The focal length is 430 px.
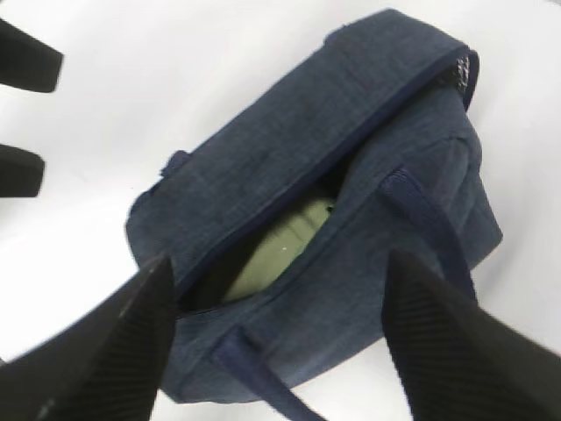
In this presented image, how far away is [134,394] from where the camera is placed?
9.2cm

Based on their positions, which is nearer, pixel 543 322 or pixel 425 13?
pixel 543 322

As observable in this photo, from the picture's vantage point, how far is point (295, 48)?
48.8cm

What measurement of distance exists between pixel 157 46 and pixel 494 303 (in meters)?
0.463

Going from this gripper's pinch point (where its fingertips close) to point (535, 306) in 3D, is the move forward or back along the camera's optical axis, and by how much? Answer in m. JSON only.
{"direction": "forward", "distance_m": 0.221}

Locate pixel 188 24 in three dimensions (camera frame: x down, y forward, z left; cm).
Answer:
(-21.0, 53.7, 11.6)

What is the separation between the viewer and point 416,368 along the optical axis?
3.86 inches

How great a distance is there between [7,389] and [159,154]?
0.428m

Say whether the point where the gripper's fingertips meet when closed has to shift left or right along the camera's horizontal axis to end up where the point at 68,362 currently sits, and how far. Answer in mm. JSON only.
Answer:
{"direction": "left", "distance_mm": 34}

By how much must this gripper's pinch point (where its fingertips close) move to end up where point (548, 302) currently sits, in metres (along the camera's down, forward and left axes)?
(0.059, 0.220, -0.210)

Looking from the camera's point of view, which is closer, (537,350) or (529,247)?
(537,350)

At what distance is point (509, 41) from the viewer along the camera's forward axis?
0.433m

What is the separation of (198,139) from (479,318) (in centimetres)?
41.5

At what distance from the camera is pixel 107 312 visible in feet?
0.288

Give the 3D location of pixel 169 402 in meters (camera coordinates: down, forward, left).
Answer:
(0.182, 0.380, 0.099)

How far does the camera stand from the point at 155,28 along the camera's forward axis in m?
0.549

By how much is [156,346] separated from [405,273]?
2.46 inches

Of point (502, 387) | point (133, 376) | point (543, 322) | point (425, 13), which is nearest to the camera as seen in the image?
point (502, 387)

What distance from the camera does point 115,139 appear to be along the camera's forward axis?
1.628ft

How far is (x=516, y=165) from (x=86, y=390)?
402mm

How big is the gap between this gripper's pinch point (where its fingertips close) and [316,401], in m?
0.273

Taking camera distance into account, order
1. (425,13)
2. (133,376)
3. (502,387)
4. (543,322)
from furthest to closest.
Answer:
(425,13)
(543,322)
(133,376)
(502,387)

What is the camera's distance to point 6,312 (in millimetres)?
445

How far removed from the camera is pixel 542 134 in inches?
15.42

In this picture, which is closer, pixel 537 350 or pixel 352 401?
pixel 537 350

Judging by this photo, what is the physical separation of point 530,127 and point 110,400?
42.1 centimetres

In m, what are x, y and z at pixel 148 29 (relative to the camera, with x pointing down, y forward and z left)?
(-0.210, 0.552, 0.171)
